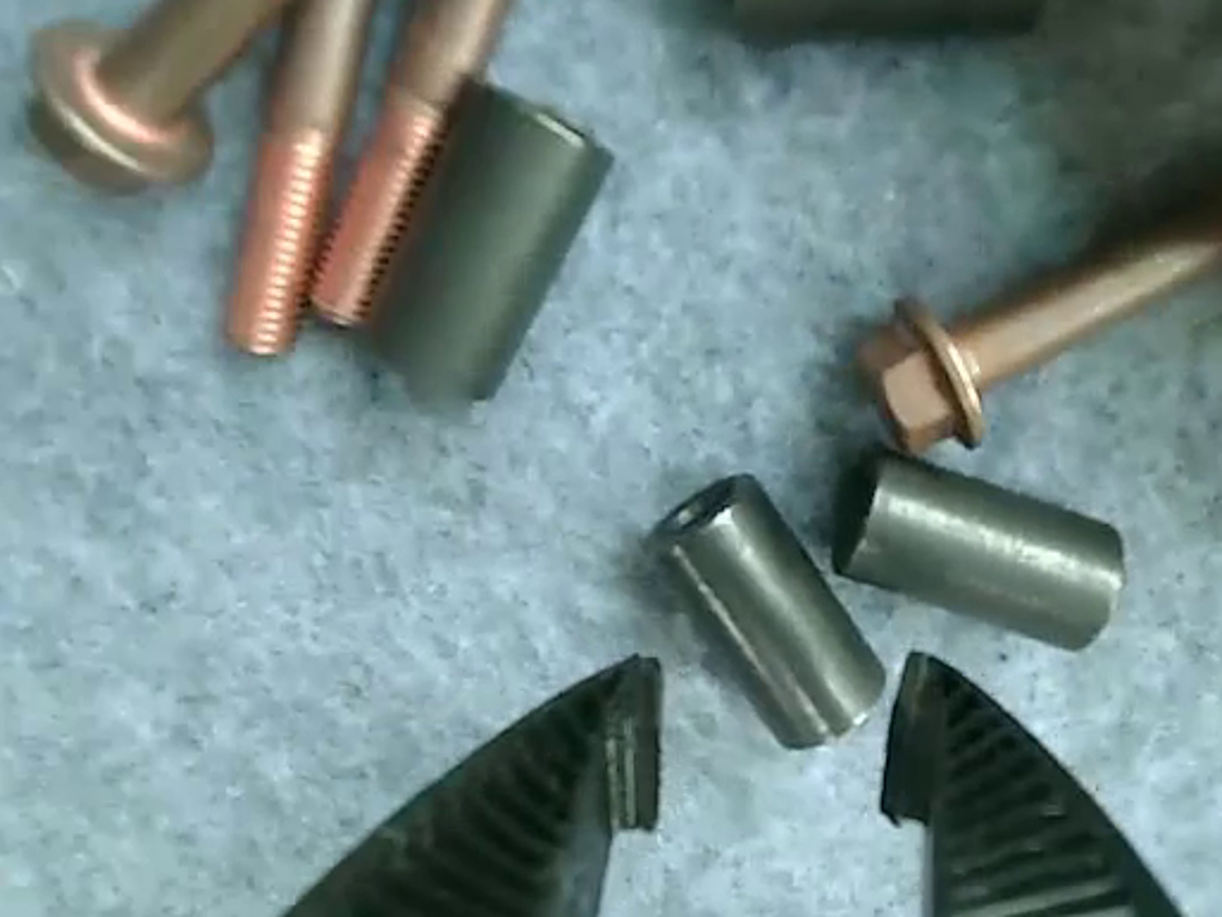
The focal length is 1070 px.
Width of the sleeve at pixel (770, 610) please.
1.8 centimetres
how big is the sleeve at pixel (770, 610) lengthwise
3.8 centimetres
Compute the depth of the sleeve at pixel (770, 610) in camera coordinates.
13.8 centimetres
